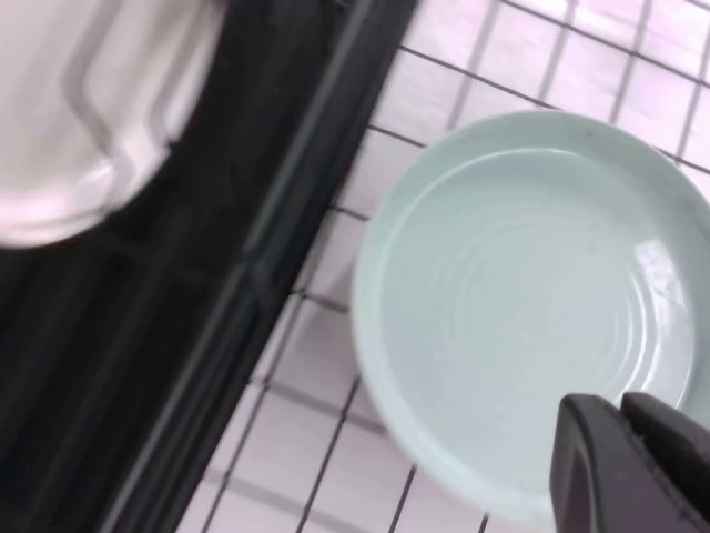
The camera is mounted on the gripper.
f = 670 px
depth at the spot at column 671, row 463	9.7 centimeters
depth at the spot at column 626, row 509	7.9 centimeters
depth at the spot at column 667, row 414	10.5 centimeters
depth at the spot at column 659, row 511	7.9 centimeters
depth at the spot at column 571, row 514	10.5 centimeters
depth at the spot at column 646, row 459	9.1 centimeters
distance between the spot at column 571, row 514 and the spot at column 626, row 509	2.8 centimeters
